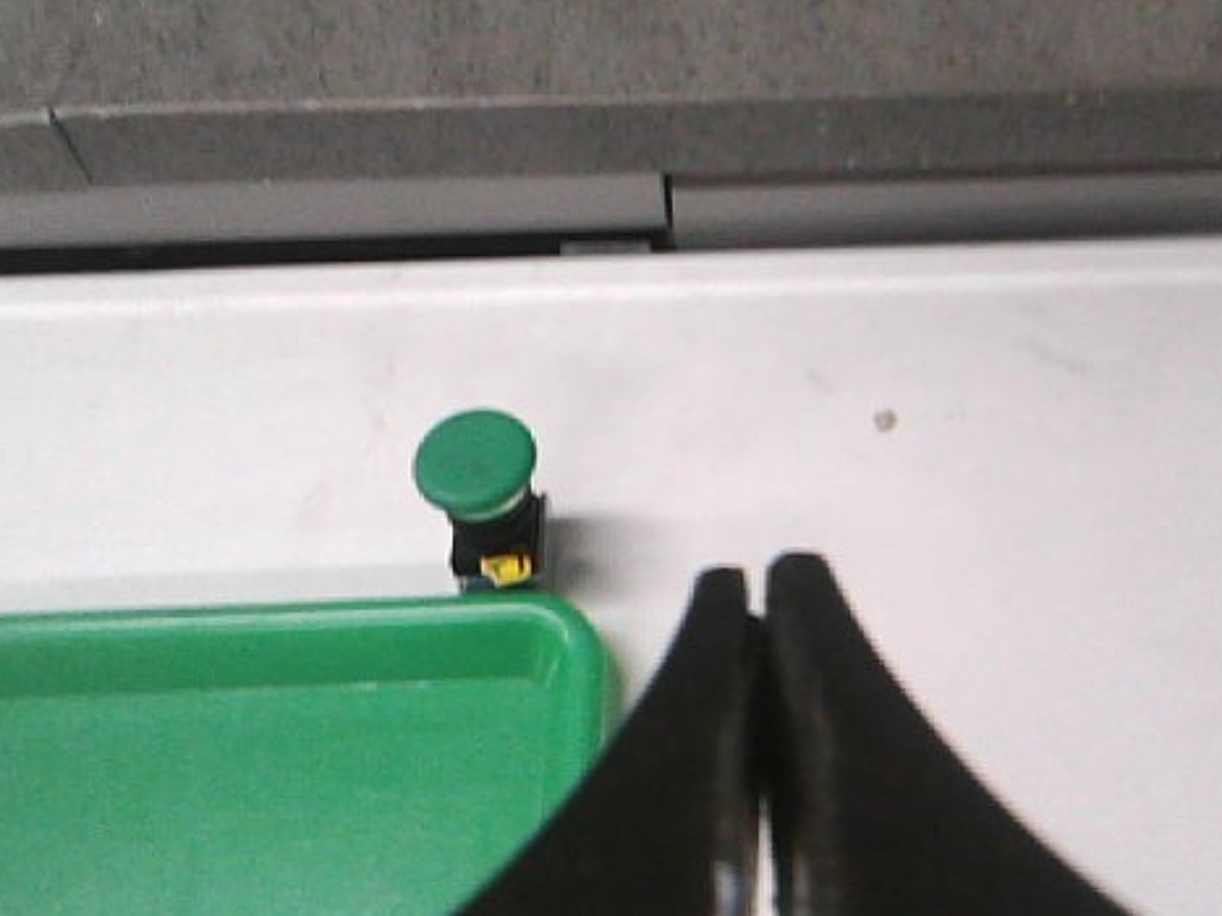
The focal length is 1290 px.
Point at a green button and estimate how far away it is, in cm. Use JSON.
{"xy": [477, 456], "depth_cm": 40.7}
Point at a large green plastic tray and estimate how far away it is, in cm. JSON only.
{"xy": [221, 783], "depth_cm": 41.9}
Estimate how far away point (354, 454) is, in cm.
50.2
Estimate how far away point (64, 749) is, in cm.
42.7
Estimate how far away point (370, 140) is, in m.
0.499
